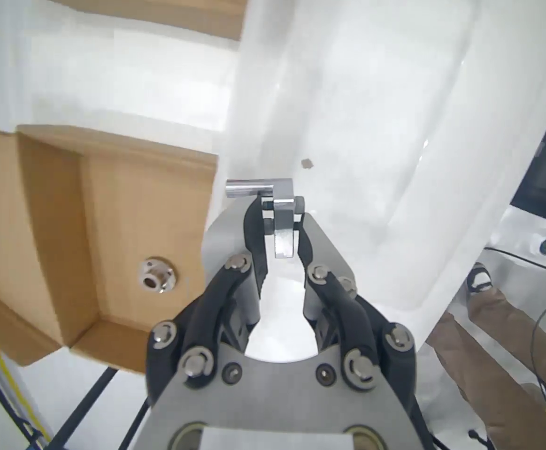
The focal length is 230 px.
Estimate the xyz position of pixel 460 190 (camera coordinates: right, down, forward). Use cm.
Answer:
(20.7, -3.8, 24.4)

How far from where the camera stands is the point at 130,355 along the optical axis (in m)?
0.32

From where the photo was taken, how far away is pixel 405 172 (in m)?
0.24

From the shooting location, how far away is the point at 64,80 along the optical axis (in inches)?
8.77

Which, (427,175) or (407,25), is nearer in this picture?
(407,25)

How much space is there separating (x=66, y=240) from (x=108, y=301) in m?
0.12

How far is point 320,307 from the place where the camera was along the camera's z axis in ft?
0.29

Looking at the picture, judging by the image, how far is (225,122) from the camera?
23.3 centimetres

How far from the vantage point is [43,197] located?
24.1cm

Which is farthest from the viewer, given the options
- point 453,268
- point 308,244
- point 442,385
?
point 442,385

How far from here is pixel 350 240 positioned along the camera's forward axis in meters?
0.28

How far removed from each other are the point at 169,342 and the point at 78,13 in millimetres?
327

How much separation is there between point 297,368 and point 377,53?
0.26 meters

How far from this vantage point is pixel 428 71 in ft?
0.67

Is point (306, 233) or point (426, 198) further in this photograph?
point (426, 198)

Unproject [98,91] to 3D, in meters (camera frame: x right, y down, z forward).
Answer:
(-0.192, -0.146, 0.226)

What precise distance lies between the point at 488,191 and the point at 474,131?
7.0 cm

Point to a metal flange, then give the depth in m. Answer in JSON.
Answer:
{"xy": [157, 274], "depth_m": 0.313}
